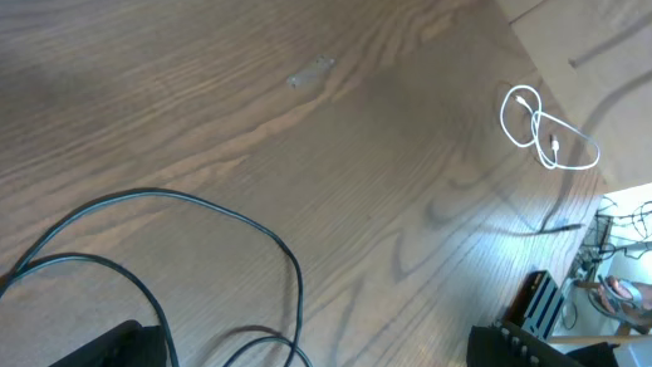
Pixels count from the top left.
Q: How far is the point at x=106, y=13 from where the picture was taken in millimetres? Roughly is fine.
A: 386mm.
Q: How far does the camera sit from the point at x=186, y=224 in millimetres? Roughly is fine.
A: 369mm.
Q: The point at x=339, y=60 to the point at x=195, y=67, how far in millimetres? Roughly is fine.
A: 192mm.
